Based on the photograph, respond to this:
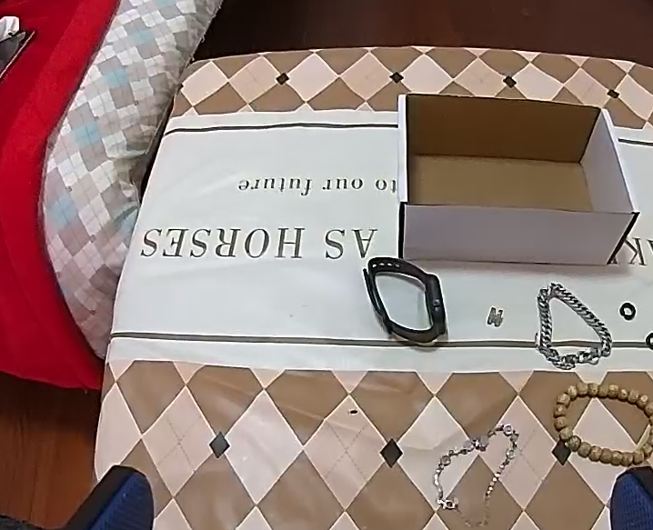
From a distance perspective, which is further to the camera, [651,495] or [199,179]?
[199,179]

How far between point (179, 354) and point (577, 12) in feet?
4.987

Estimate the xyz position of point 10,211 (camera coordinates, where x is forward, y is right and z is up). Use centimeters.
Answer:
(49.2, -31.5, 5.8)

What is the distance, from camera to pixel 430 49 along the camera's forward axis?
23.37 inches

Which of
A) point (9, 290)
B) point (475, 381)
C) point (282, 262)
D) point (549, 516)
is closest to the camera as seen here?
point (549, 516)

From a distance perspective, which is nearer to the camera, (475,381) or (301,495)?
(301,495)

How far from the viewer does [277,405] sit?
39.0 centimetres

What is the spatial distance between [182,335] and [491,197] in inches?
11.23

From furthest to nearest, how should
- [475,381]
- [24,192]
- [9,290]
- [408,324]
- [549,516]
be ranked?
1. [9,290]
2. [24,192]
3. [408,324]
4. [475,381]
5. [549,516]

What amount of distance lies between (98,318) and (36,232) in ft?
0.394

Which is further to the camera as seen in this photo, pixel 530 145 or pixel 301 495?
pixel 530 145

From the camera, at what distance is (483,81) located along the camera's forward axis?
1.836 ft

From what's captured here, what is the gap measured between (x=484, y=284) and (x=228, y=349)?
20.5 cm

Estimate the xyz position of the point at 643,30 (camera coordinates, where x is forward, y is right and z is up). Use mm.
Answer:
(1349, 908, 715)

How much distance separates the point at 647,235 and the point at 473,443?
0.253m

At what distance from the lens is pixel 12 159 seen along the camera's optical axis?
49.0 centimetres

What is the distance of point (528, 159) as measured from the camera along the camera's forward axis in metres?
0.493

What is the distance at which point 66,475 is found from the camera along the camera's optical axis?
807 mm

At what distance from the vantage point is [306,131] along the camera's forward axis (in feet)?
1.756

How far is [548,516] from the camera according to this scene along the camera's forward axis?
0.328m

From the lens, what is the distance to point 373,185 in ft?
1.608

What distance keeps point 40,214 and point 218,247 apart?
0.200m

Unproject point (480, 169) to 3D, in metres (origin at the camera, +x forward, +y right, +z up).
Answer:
(0.490, 0.139, 0.088)
